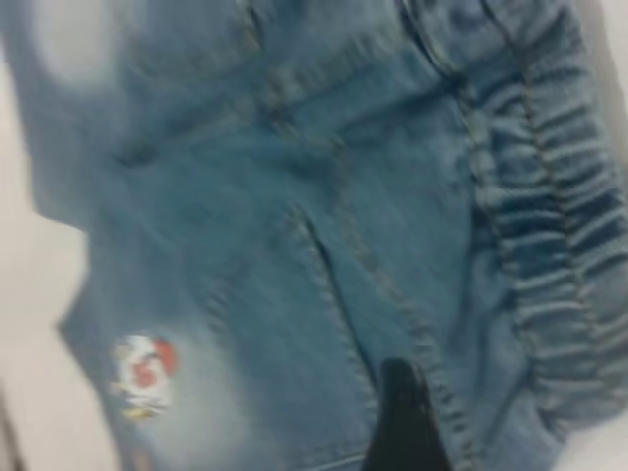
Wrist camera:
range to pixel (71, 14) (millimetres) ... 410
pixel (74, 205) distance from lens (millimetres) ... 483
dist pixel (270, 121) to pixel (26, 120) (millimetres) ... 312
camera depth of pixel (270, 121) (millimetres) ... 276
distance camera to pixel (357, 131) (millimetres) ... 244
